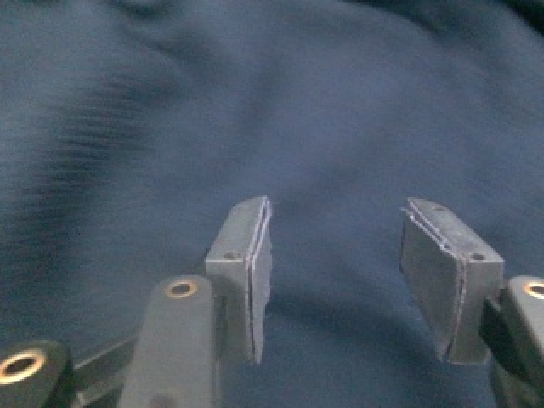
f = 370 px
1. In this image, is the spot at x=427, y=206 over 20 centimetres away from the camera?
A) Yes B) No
B) No
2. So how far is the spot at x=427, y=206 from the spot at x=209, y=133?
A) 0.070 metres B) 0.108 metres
B) 0.108 metres
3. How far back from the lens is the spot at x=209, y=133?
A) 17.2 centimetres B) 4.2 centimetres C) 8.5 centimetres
A) 17.2 centimetres
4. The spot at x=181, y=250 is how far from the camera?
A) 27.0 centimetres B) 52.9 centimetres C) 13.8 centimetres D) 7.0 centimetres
C) 13.8 centimetres
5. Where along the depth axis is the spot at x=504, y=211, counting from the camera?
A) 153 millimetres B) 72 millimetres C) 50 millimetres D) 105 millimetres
A) 153 millimetres
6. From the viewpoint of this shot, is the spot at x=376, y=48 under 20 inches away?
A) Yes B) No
A) Yes
